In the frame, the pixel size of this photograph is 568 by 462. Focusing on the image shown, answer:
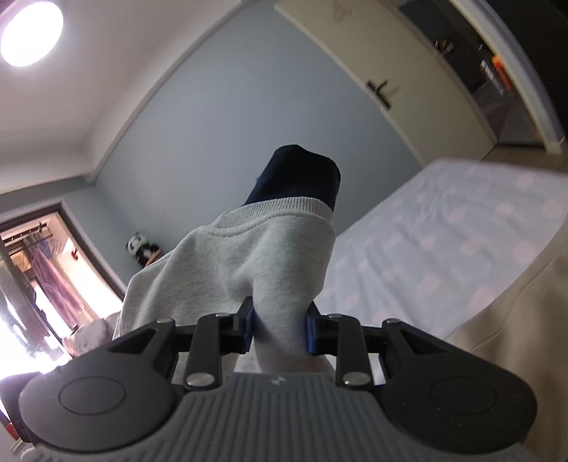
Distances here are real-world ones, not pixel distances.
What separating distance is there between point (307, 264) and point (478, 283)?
47.7cm

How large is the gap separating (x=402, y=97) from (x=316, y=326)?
6.825 ft

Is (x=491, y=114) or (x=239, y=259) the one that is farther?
(x=491, y=114)

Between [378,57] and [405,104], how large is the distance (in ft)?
1.366

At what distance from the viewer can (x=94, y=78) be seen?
1408mm

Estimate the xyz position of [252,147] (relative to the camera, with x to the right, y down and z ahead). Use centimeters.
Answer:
(-23.0, -72.2, 200.6)

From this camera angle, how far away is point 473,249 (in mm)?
490

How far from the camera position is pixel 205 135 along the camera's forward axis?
201.1cm

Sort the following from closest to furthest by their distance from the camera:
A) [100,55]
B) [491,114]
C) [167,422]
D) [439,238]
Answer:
[167,422] < [439,238] < [100,55] < [491,114]

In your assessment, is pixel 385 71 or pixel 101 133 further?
pixel 101 133

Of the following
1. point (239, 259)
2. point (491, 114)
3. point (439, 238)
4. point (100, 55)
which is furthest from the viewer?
point (491, 114)

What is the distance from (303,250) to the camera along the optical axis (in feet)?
0.421

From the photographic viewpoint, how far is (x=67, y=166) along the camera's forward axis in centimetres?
174.0

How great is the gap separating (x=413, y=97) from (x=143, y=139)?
2329 mm

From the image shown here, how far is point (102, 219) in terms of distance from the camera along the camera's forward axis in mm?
2227

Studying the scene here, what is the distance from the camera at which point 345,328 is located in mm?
84

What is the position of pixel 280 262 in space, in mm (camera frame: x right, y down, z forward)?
(-1, 11, 122)

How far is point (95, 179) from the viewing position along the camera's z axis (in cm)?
224.3

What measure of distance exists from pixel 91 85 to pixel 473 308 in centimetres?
257.4

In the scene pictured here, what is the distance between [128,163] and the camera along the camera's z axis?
85.64 inches

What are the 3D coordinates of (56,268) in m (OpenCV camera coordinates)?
(-2.511, 0.342, 2.110)

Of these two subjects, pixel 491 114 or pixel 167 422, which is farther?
pixel 491 114

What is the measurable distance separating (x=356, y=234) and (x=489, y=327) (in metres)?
0.945
